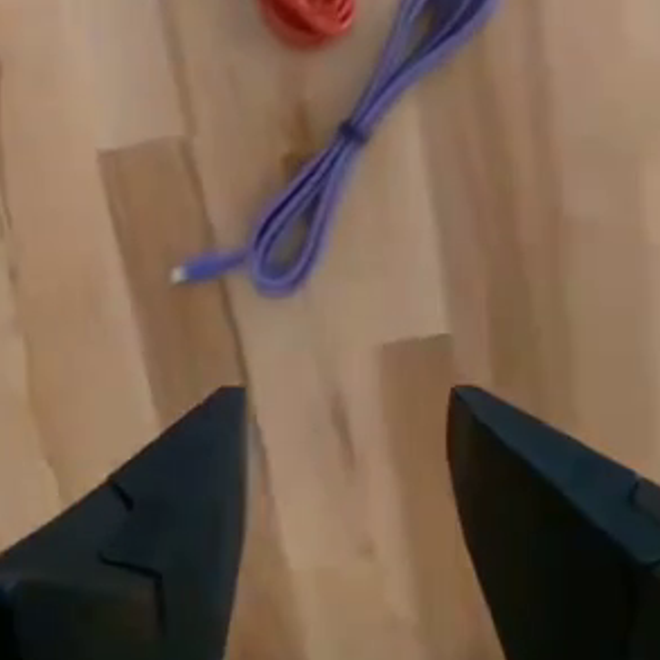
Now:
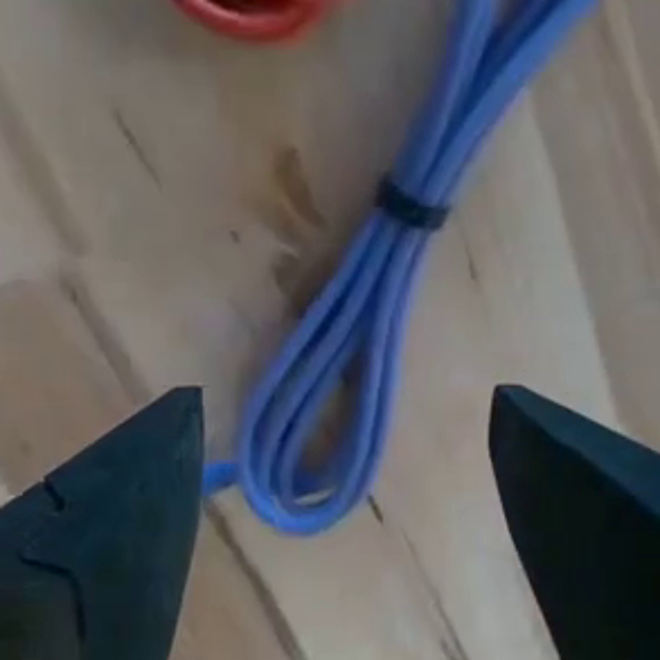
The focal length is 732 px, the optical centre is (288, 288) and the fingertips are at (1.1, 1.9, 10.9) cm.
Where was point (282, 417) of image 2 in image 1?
[269, 232]
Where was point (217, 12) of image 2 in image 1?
[287, 29]
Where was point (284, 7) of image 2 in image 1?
[315, 33]
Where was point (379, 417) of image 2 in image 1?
[318, 238]
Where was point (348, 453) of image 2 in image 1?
[298, 256]
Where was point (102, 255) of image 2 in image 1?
[203, 137]
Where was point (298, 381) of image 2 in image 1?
[281, 212]
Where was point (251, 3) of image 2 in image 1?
[301, 29]
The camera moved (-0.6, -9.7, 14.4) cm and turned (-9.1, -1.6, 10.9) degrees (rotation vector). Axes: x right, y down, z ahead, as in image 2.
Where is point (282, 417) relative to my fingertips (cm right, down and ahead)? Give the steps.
Same point in image 1: (269, 232)
Lens distortion: small
Corrected for the turn = (269, 232) rotated by (9.1, 1.6, -10.9) degrees = (267, 116)
Parallax in y = 116 − 417 = -301 px
Pixels from centre = 116 − 288 = -172 px
Depth = (focal length × move down − pixels from centre × move ahead) / parallax = (732 × (-9.7) − (-172) × 14.4) / (-301) = (-7100.4 − (-2476.8)) / (-301) = -4623.6 / (-301) = 15.4 cm
Right of the camera = (x − centre x) × depth / focal length = (282 − 288) × 15.4 / 732 = -0.1 cm
Down from the camera = (y − centre y) × depth / focal length = (417 − 288) × 15.4 / 732 = 2.7 cm
From the fingertips = (right, down, depth) − fingertips = (-0.1, 2.7, 15.4) − (1.1, 1.9, 10.9) = (-1.2, 0.8, 4.5) cm
If I closed now, would that point be between the fingertips? no
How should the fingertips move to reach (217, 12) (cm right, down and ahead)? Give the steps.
Same point in image 1: (287, 29)
Lens distortion: small
Corrected for the turn = (287, 29) rotated by (9.1, 1.6, -10.9) degrees = (244, -107)
Parallax in y = -107 − 12 = -119 px
Pixels from centre = -107 − 288 = -395 px
Depth = (focal length × move down − pixels from centre × move ahead) / parallax = (732 × (-9.7) − (-395) × 14.4) / (-119) = (-7100.4 − (-5688)) / (-119) = -1412.4 / (-119) = 11.9 cm
Right of the camera = (x − centre x) × depth / focal length = (217 − 288) × 11.9 / 732 = -1.2 cm
Down from the camera = (y − centre y) × depth / focal length = (12 − 288) × 11.9 / 732 = -4.5 cm
From the fingertips = (right, down, depth) − fingertips = (-1.2, -4.5, 11.9) − (1.1, 1.9, 10.9) = (-2.3, -6.4, 1.0) cm
If I closed now, would that point be between the fingertips? no
